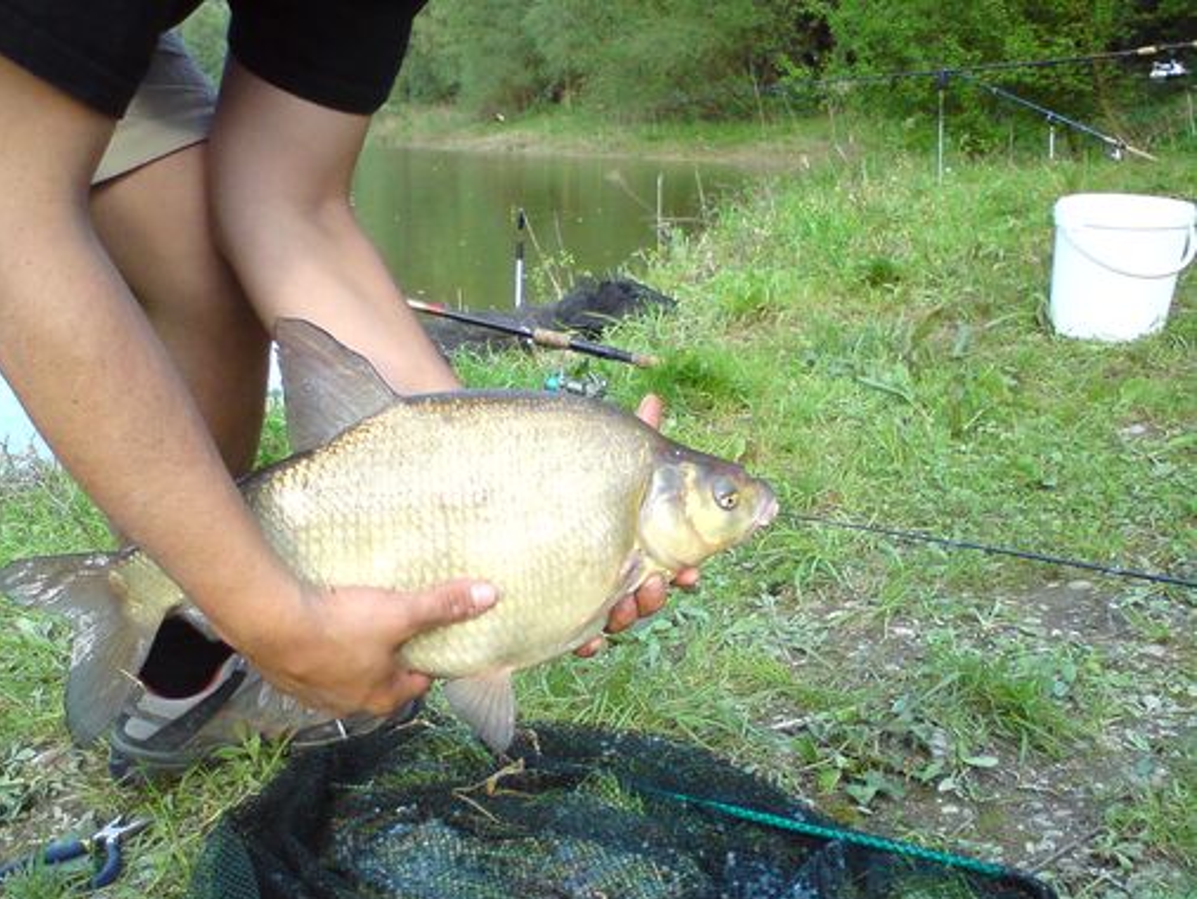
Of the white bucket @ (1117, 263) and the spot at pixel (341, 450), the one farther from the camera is the white bucket @ (1117, 263).
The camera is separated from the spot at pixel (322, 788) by two hundred fifty-eight centimetres.
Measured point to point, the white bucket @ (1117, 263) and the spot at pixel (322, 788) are two hundred thirty-two centimetres apart.
